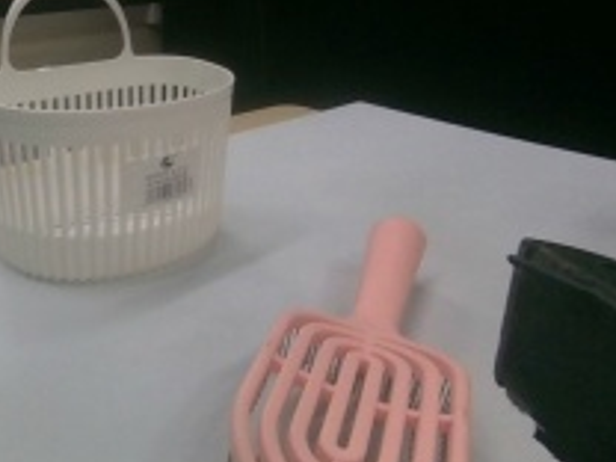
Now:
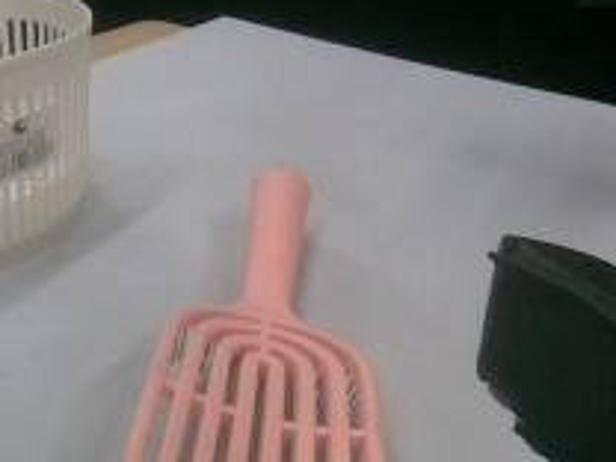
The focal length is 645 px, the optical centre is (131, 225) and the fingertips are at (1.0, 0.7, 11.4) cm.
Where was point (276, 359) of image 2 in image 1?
[377, 359]
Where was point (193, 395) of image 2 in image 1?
[298, 372]
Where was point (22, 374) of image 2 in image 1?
[151, 364]
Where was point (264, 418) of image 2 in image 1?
[360, 398]
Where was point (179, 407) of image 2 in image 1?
[283, 380]
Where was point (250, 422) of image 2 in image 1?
[347, 399]
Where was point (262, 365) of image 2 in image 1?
[363, 362]
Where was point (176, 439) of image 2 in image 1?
[278, 403]
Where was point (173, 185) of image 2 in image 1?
[298, 232]
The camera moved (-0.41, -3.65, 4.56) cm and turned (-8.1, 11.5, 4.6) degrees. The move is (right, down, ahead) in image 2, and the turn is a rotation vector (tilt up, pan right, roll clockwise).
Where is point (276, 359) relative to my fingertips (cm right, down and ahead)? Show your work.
Match in image 1: (377, 359)
Lens distortion: small
Without the rotation = (377, 359) rotated by (8.1, -11.5, -4.6) degrees = (240, 248)
Shift in y = 248 - 359 = -111 px
Pixels from centre = 248 - 225 = 23 px
Depth = (focal length * move down - pixels from centre * move ahead) / shift = (645 * (-3.65) - 23 * 4.56) / (-111) = (-2354.25 - 104.88) / (-111) = -2459.13 / (-111) = 22.2 cm
Right of the camera = (x - centre x) * depth / focal length = (276 - 131) * 22.2 / 645 = 5.0 cm
Down from the camera = (y - centre y) * depth / focal length = (359 - 225) * 22.2 / 645 = 4.6 cm
From the fingertips = (right, down, depth) - fingertips = (5.0, 4.6, 22.2) - (1.0, 0.7, 11.4) = (4.0, 3.9, 10.8) cm
Would the fingertips close on that exact spot? no
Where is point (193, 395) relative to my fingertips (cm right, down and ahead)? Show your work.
Match in image 1: (298, 372)
Lens distortion: small
Without the rotation = (298, 372) rotated by (8.1, -11.5, -4.6) degrees = (170, 267)
Shift in y = 267 - 395 = -128 px
Pixels from centre = 267 - 225 = 42 px
Depth = (focal length * move down - pixels from centre * move ahead) / shift = (645 * (-3.65) - 42 * 4.56) / (-128) = (-2354.25 - 191.52) / (-128) = -2545.77 / (-128) = 19.9 cm
Right of the camera = (x - centre x) * depth / focal length = (193 - 131) * 19.9 / 645 = 1.9 cm
Down from the camera = (y - centre y) * depth / focal length = (395 - 225) * 19.9 / 645 = 5.2 cm
From the fingertips = (right, down, depth) - fingertips = (1.9, 5.2, 19.9) - (1.0, 0.7, 11.4) = (0.9, 4.5, 8.5) cm
Would the fingertips close on that exact spot? no
